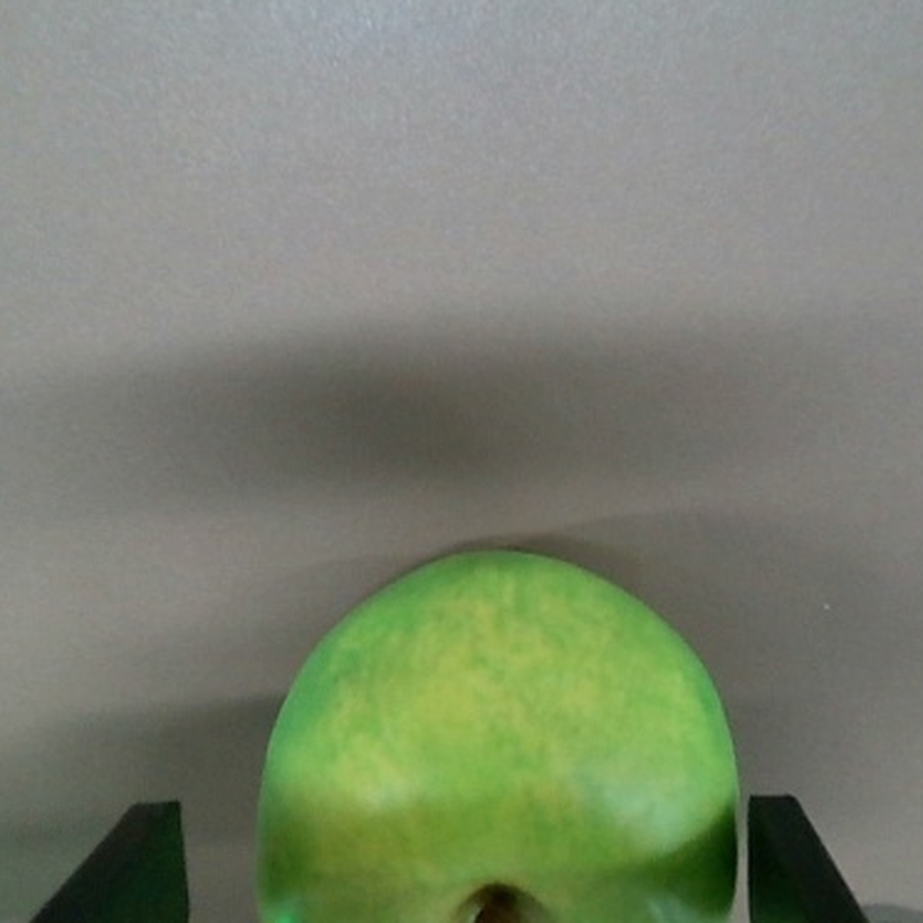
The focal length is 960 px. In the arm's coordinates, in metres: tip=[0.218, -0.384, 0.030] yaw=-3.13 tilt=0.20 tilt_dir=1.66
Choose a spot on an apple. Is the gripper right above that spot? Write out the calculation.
Apple: pixel (503, 825)
Going straight down, the gripper lands at: (467, 817)
Gap right in the image ≈ 0.006 m
Gap up in the image ≈ 0.021 m
Image right, in the arm's axes = (cos(yaw), sin(yaw)) = (cos(-3.13), sin(-3.13)) = (-1.000, -0.012)
Image up, in the arm's axes = (-sin(yaw), cos(yaw)) = (0.012, -1.000)
Move = gap right * image right + gap up * image up = 0.006 * (-1.000, -0.012) + 0.021 * (0.012, -1.000) = (-0.006, -0.021) m
Goal = tip + move = (0.218, -0.384) + (-0.006, -0.021) = (0.212, -0.405) m
Length of the move = sqrt((-0.006)^2 + (-0.021)^2) = 0.022 m
Lined up (within 0.02 m)? 0.022 >= 0.02, so no
